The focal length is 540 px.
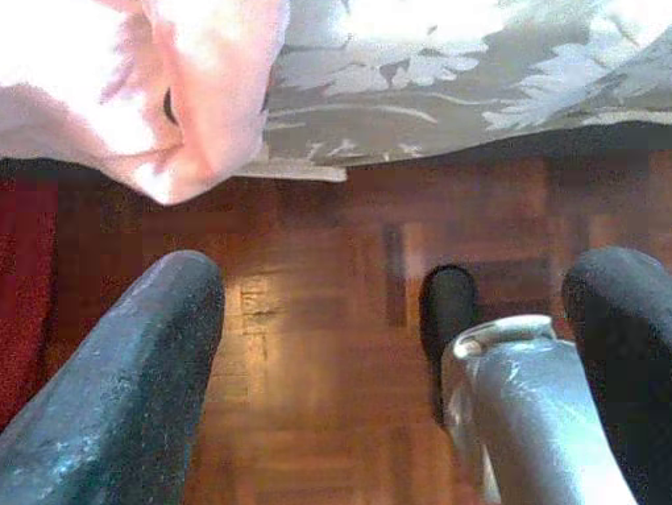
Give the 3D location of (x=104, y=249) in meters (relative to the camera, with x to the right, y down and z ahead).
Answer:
(-0.287, -0.003, 0.678)

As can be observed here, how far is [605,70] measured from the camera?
0.901 feet

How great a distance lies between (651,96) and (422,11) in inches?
8.05

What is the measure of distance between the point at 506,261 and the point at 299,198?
0.883 feet

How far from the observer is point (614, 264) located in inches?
3.53

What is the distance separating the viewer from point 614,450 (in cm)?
8.4

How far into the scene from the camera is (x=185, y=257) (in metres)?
0.096

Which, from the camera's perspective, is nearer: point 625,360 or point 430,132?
point 625,360

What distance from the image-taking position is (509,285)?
2.189 ft

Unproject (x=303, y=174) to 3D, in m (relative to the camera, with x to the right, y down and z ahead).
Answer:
(-0.028, -0.069, 0.477)

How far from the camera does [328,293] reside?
0.671 m

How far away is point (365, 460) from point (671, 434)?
66.6 cm

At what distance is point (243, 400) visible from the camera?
2.250 ft

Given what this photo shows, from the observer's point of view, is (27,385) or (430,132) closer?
(430,132)

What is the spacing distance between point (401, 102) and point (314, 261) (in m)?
0.358

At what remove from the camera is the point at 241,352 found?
68.0 centimetres

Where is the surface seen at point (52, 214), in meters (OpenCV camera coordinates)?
(-0.348, -0.047, 0.671)

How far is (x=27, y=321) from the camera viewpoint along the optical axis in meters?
0.652

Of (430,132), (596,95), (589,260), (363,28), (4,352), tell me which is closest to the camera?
(589,260)

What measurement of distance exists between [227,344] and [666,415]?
0.643 meters

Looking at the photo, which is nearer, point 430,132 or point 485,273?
point 430,132

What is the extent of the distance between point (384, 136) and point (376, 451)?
447mm

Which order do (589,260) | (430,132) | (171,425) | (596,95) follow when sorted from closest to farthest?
1. (171,425)
2. (589,260)
3. (596,95)
4. (430,132)
